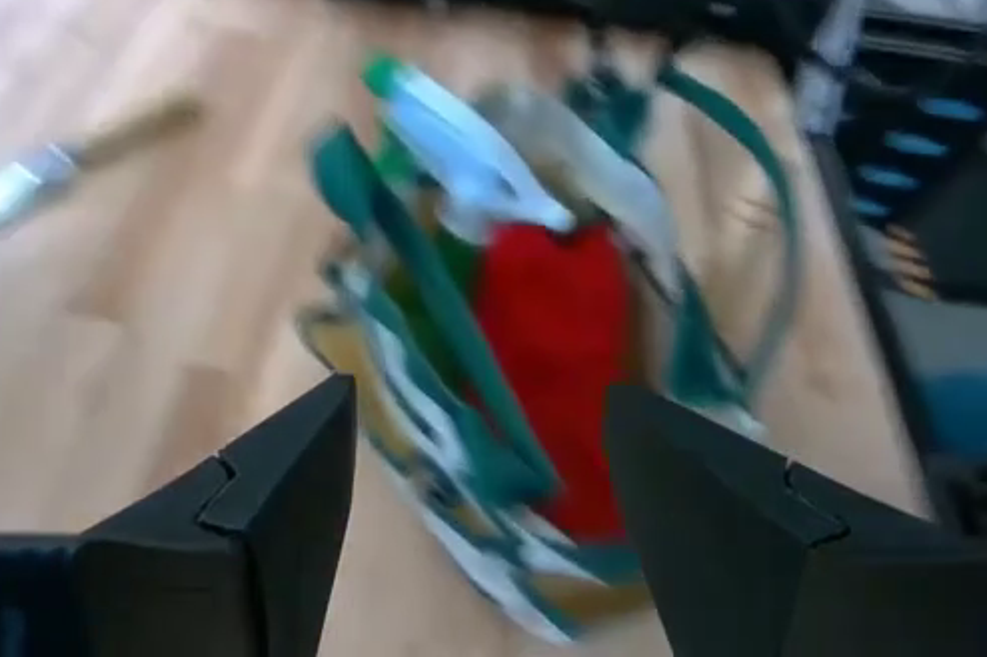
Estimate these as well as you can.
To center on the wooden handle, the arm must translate left.
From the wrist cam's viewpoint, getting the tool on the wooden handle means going up.
